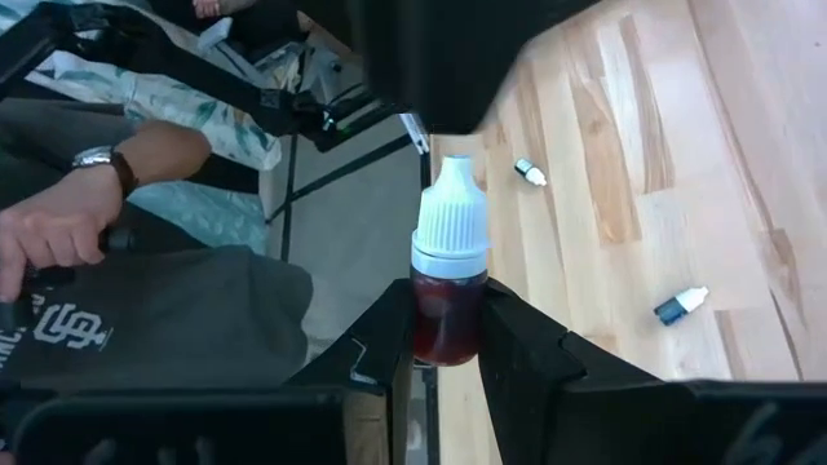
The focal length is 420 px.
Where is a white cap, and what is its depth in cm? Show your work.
Position in the image: (449, 256)
Edges: (450, 156), (450, 278)
Span in the image = 278 − 156 = 122 px
Physical span ≈ 2.6 cm
Distance from the camera = focal length × physical span ÷ span in the image = 420 × 2.6 ÷ 122 = 9.0 cm
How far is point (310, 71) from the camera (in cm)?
271.4
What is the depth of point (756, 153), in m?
0.393
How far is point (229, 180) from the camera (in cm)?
265.1
